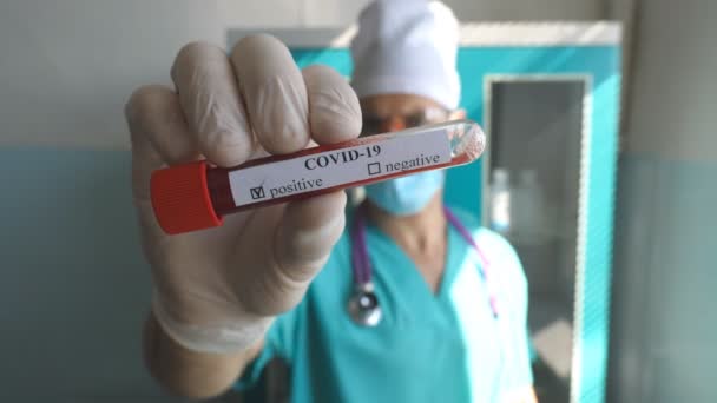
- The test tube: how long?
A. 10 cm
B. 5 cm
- A
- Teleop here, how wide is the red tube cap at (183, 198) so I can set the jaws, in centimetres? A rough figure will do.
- 2 cm
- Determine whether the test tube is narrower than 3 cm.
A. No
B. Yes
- B
